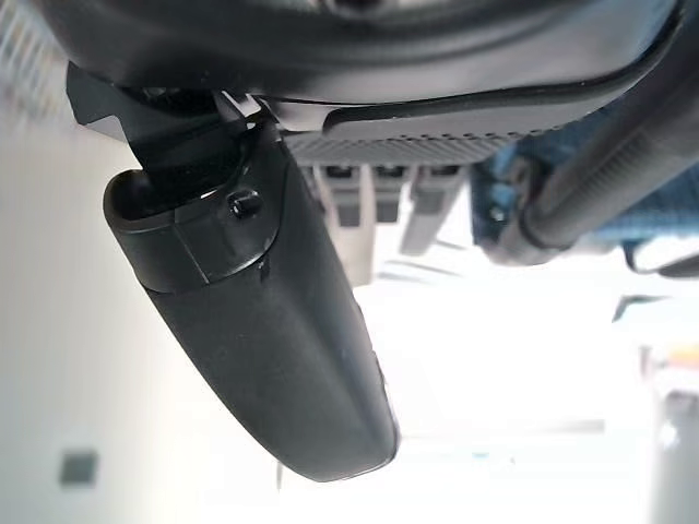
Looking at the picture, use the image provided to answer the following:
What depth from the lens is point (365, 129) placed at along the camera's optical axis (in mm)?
70

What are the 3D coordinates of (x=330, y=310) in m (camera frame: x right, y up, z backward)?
(-0.004, -0.008, -0.072)

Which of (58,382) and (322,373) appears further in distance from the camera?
(58,382)

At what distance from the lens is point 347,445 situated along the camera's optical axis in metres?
0.084

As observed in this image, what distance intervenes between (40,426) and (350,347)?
44.27 inches

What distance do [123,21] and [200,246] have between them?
34mm

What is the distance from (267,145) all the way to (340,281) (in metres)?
0.032

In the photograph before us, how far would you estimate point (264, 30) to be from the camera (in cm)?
4.6

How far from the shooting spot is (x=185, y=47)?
4.6 centimetres

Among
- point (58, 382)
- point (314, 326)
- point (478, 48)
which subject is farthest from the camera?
point (58, 382)

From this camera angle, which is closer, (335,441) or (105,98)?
(105,98)

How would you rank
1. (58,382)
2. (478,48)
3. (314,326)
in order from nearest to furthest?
(478,48) → (314,326) → (58,382)

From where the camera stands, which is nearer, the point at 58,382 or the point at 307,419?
the point at 307,419

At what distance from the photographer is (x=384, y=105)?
0.205 feet

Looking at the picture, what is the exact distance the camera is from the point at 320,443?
0.083 metres

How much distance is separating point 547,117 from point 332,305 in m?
0.057

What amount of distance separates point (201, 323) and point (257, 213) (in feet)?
0.084

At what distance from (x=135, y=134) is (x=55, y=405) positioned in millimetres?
1096

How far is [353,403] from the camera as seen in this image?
7.9 cm

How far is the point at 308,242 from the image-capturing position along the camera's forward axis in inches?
2.73

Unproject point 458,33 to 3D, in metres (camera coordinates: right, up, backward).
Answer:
(0.016, 0.035, -0.048)

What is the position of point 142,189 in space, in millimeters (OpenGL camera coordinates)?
(-39, 16, -62)

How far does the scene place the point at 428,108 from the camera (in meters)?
0.062
